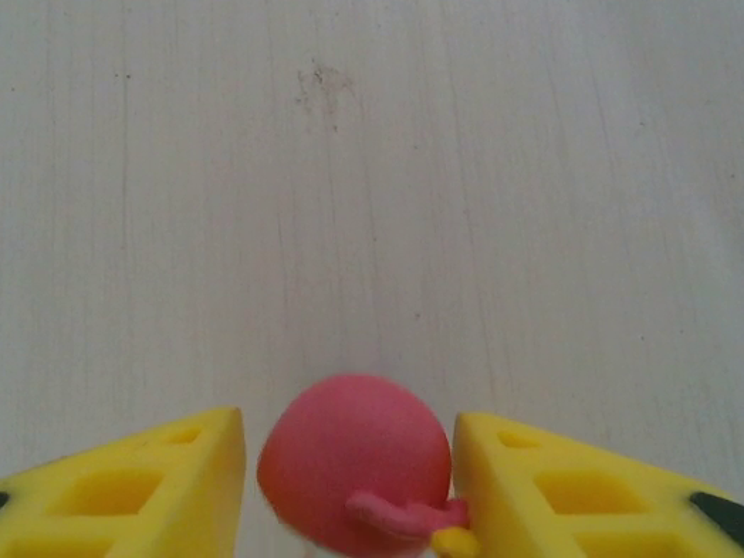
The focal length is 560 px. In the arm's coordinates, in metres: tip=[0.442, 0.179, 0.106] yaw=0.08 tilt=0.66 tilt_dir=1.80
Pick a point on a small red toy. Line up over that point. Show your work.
Small red toy: pixel (354, 452)
Where the gripper would land: (349, 437)
Offset right in the image ≈ 0.002 m
Offset up in the image ≈ 0.001 m
Image right, in the arm's axes = (cos(yaw), sin(yaw)) = (cos(0.08), sin(0.08)) = (0.997, 0.080)
Image up, in the arm's axes = (-sin(yaw), cos(yaw)) = (-0.080, 0.997)
Move = offset right × image right + offset up × image up = 0.002 × (0.997, 0.080) + 0.001 × (-0.080, 0.997) = (0.002, 0.001) m
Target = tip + move = (0.442, 0.179) + (0.002, 0.001) = (0.444, 0.180) m
Length of the move = √(0.002² + 0.001²) = 0.002 m
Lined up before moving (within 0.02 m)? 0.002 < 0.02, so yes
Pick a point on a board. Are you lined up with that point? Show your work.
Board: pixel (347, 90)
Where the gripper would land: (349, 437)
Offset right in the image ≈ -0.003 m
Offset up in the image ≈ 0.073 m
Image right, in the arm's axes = (cos(yaw), sin(yaw)) = (cos(0.08), sin(0.08)) = (0.997, 0.080)
Image up, in the arm's axes = (-sin(yaw), cos(yaw)) = (-0.080, 0.997)
Move = offset right × image right + offset up × image up = -0.003 × (0.997, 0.080) + 0.073 × (-0.080, 0.997) = (-0.009, 0.073) m
Target = tip + move = (0.442, 0.179) + (-0.009, 0.073) = (0.433, 0.252) m
Length of the move = √((-0.009)² + 0.073²) = 0.074 m
Lined up (within 0.02 m)? 0.074 ≥ 0.02, so no
